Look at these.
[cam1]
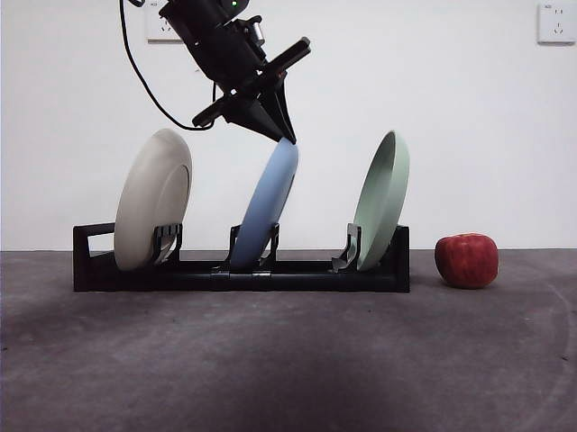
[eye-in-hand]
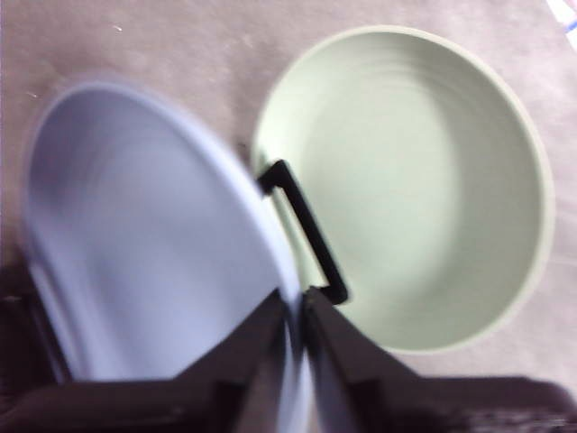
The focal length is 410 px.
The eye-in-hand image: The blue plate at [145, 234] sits 17.8 centimeters from the camera.
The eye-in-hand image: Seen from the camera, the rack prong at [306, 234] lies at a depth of 27.8 centimeters.
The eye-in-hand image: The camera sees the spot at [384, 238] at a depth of 27.4 centimeters.
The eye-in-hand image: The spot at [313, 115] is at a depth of 28.5 centimeters.
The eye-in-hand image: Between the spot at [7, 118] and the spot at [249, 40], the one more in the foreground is the spot at [7, 118].
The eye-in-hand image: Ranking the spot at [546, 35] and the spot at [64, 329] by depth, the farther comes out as the spot at [546, 35].
